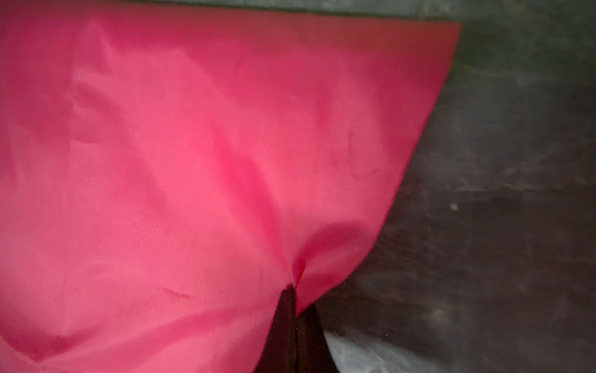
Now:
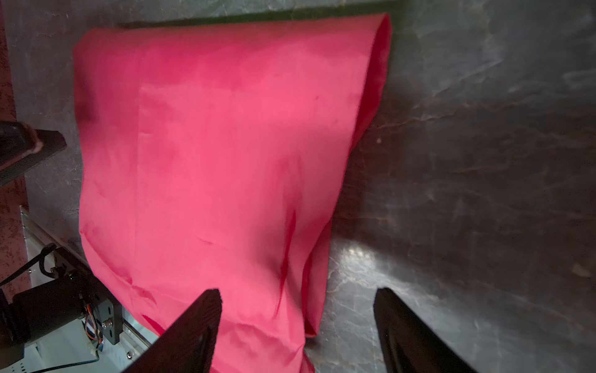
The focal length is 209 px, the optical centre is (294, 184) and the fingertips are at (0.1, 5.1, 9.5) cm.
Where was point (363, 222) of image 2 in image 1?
[422, 309]
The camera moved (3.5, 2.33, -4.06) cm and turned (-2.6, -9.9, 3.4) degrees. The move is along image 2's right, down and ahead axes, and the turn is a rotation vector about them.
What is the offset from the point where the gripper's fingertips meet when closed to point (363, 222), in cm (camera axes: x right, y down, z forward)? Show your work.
Same point in image 1: (422, 309)
Lens distortion: small
With the camera's turn undone = (422, 309) rotated by (2.6, 9.9, -3.4) degrees = (482, 303)
Parallax in x = 482 - 363 = 119 px
Pixels from centre = 482 - 294 = 188 px
Depth = (focal length * move right - pixels from centre * move ahead) / parallax = (209 * 3.5 - 188 * (-4.06)) / 119 = (731.5 - (-763.28)) / 119 = 1494.78 / 119 = 12.6 cm
Right of the camera ≈ 4.2 cm
Down from the camera ≈ 2.1 cm
From the fingertips = (right, down, depth) - fingertips = (4.2, 2.1, 12.6) - (0.1, 5.1, 9.5) = (4.1, -3.0, 3.1) cm
Between the fingers? no
